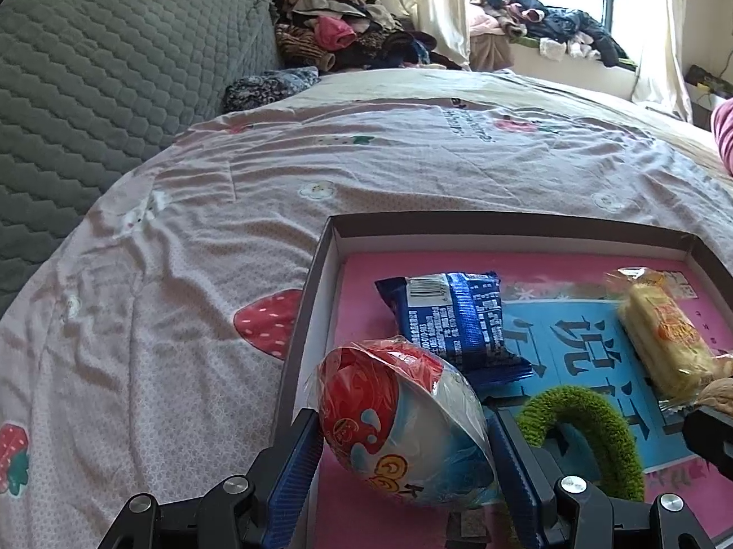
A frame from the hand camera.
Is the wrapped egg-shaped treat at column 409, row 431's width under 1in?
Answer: No
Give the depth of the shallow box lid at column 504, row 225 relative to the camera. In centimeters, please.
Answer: 22.5cm
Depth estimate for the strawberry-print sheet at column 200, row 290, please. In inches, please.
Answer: 8.4in
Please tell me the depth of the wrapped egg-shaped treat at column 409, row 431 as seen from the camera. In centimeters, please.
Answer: 9.7cm
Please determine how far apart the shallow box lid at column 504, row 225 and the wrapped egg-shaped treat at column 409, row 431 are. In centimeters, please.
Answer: 17.5cm
